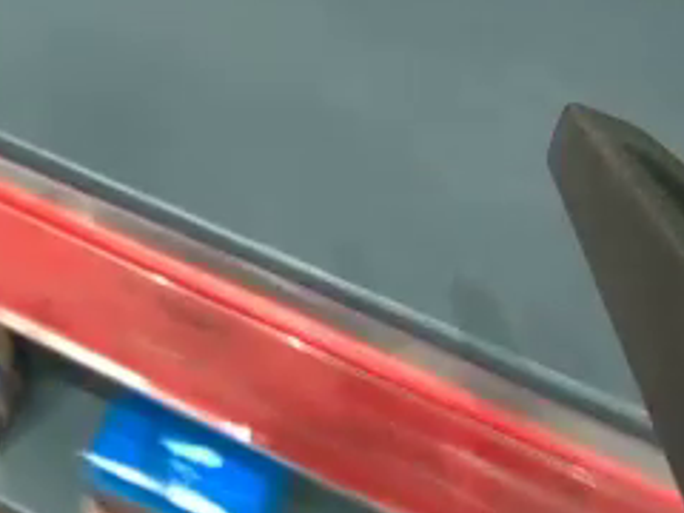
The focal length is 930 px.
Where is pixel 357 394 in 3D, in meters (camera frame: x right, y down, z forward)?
(0.002, 0.032, 0.231)

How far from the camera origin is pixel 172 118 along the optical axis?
24.9 cm

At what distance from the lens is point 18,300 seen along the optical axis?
0.807 ft

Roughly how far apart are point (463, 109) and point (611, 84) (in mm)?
47

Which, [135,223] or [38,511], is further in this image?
[38,511]

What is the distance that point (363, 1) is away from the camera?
0.944ft

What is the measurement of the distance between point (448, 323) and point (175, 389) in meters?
0.072

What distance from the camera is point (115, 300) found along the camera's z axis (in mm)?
237

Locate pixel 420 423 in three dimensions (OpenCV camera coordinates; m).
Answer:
(0.017, 0.038, 0.231)

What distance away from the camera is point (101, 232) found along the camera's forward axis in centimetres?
22.5

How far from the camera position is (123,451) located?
0.475 meters

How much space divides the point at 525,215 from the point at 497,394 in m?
0.054

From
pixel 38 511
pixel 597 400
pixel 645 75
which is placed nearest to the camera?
pixel 597 400

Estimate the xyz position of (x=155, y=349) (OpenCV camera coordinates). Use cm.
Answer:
(-4.9, 2.4, 24.2)

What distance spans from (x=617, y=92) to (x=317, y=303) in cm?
12.1

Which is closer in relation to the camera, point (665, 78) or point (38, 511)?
point (665, 78)

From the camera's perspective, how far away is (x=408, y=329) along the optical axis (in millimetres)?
222

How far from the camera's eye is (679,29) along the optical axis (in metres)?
0.307

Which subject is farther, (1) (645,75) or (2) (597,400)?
(1) (645,75)

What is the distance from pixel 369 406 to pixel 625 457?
5.5 centimetres

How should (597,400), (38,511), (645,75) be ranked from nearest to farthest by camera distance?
(597,400)
(645,75)
(38,511)

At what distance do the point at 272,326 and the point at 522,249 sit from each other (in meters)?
0.067

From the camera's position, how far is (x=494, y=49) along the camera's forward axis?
286 millimetres
